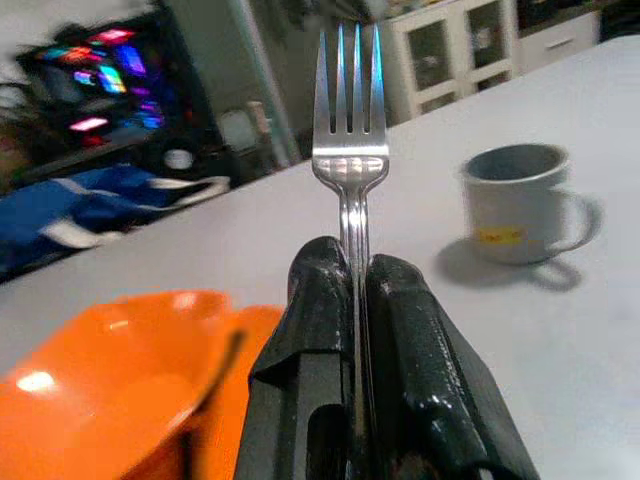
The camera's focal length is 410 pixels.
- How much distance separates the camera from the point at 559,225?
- About 12.6 inches.
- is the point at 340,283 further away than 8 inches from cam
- no
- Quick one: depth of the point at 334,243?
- 3.9 inches from the camera.
